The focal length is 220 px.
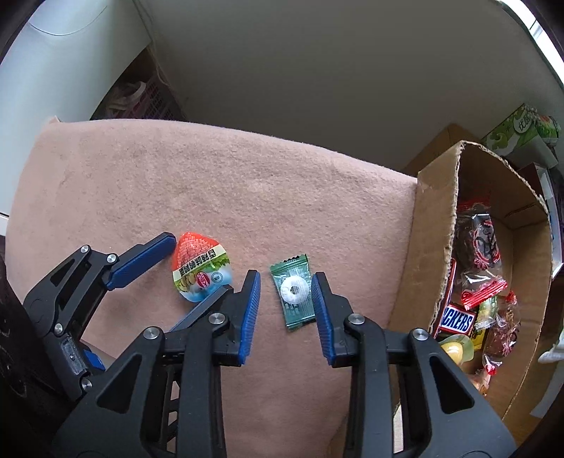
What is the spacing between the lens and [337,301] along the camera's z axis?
0.300ft

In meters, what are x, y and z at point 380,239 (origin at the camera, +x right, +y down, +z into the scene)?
(0.070, 0.012, 0.147)

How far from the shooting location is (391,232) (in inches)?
5.81

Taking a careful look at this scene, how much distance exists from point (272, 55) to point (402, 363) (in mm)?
640

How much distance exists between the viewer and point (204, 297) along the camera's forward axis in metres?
0.120

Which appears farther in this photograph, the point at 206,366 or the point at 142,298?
the point at 142,298

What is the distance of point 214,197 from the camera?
0.153 m

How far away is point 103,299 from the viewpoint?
135 mm

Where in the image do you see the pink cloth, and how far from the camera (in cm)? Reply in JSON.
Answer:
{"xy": [176, 176], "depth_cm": 15.7}

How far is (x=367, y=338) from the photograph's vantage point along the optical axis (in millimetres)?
66

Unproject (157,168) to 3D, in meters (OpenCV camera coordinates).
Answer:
(-0.106, -0.046, 0.158)

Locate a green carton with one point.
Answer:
(522,130)

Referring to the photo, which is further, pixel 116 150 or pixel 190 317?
pixel 116 150

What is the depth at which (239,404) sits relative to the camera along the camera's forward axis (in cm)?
12.0

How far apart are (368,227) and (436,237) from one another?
0.052 metres

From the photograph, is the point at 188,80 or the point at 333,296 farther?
the point at 188,80

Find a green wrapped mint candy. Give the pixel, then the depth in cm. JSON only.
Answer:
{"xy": [293, 292], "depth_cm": 13.6}

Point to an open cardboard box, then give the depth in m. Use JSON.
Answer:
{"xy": [434, 229], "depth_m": 0.112}

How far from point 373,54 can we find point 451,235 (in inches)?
20.36

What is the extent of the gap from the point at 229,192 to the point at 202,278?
0.065 metres

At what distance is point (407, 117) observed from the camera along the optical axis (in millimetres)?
540
